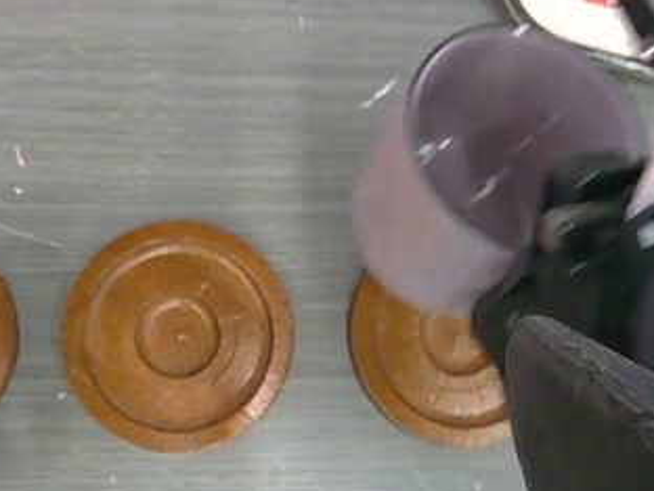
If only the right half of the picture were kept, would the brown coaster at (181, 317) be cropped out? yes
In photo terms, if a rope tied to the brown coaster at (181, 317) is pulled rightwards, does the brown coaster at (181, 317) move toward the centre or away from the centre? toward the centre
